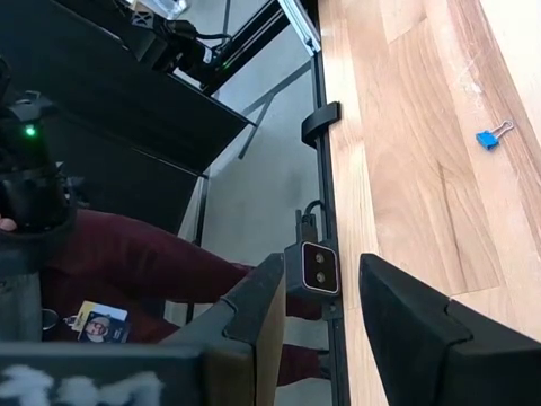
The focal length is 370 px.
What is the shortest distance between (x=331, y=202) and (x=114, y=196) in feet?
6.71

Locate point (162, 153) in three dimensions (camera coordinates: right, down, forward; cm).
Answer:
(-67.2, -30.7, 231.3)

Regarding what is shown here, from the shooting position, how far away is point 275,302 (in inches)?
3.09

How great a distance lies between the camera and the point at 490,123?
0.28 metres

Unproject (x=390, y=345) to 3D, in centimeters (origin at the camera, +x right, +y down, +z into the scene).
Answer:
(2.7, 3.1, 7.9)

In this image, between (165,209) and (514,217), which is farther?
(165,209)

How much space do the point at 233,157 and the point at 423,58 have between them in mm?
1960

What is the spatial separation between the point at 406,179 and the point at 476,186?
2.44 inches

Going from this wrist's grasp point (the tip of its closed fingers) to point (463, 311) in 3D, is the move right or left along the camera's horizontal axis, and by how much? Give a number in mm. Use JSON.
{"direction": "right", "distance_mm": 21}

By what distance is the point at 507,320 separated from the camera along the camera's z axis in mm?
231

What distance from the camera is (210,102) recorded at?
2051 mm

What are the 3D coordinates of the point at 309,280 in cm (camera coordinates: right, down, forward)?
(3.4, 6.7, 31.3)

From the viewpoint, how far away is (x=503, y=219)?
0.829 feet

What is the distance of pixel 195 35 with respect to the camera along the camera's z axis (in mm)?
643

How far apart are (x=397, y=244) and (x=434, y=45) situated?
0.654 ft

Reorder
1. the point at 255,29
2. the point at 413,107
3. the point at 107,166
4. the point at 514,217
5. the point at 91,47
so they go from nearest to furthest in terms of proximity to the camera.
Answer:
the point at 514,217
the point at 413,107
the point at 255,29
the point at 91,47
the point at 107,166

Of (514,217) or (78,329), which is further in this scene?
(78,329)

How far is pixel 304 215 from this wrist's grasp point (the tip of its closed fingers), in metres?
0.26

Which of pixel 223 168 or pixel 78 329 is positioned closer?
pixel 78 329

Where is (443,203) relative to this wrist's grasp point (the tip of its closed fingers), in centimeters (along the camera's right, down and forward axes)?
(12.6, -1.9, 18.2)

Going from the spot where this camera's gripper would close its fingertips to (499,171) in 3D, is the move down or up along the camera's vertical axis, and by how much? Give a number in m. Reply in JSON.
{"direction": "up", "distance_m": 0.042}

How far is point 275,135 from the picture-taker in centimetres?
199.1

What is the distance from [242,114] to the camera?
2.37 m

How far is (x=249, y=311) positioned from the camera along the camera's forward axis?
0.07m

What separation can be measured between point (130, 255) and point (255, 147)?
1407mm

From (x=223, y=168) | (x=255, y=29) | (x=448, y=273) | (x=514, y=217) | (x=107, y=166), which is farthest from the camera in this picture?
(x=223, y=168)

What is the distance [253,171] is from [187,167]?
1.978 feet
